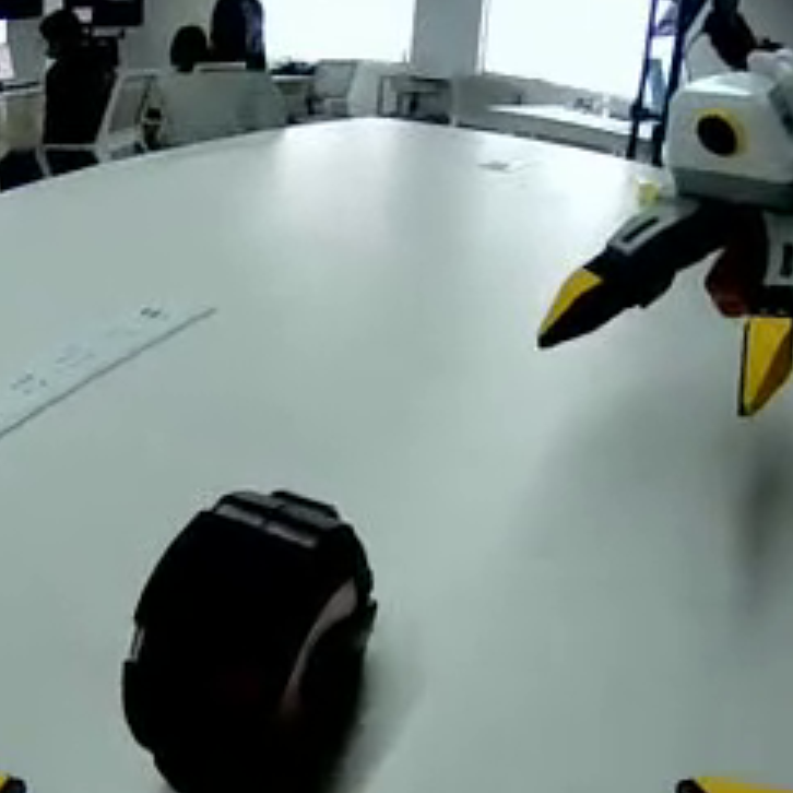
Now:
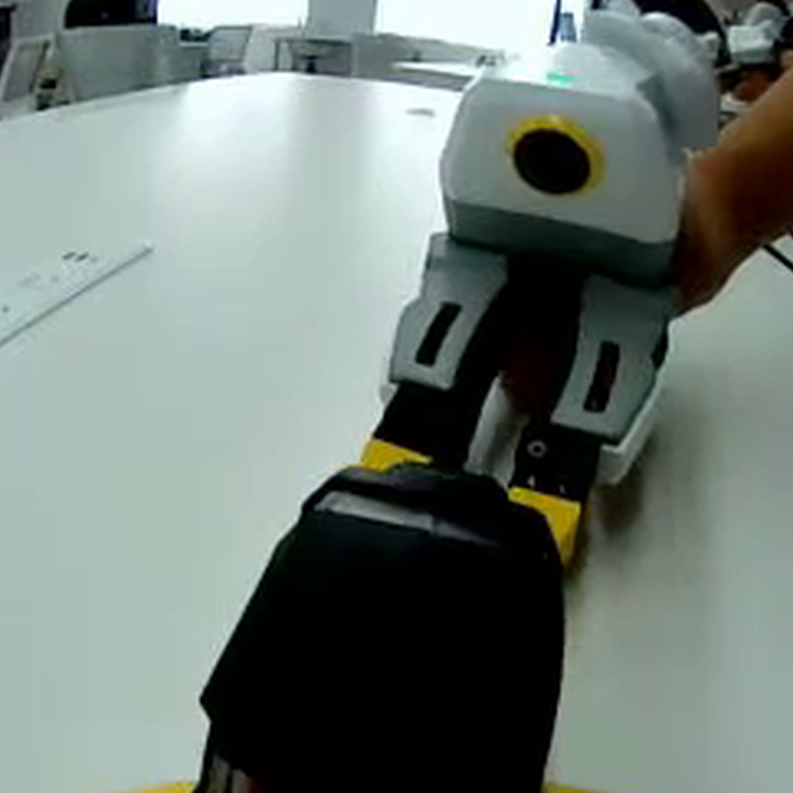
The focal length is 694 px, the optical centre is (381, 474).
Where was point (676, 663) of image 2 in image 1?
[541, 658]
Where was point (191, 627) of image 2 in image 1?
hidden
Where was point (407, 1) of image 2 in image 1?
[507, 42]
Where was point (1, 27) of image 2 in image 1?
[109, 57]
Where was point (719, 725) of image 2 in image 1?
[562, 707]
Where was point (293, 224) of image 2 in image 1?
[341, 287]
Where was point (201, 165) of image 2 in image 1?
[275, 224]
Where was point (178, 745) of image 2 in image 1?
hidden
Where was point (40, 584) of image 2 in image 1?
[95, 559]
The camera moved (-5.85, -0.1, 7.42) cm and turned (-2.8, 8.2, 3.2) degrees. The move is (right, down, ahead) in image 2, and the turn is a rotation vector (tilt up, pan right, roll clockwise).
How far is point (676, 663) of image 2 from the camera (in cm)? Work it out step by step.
In image 1: (541, 658)
Lens distortion: too large to triangulate
Depth by eye ≈ 18.3 cm
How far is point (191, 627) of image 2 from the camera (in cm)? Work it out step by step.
In image 1: hidden, so can't triangulate
Depth by eye ≈ 17.5 cm
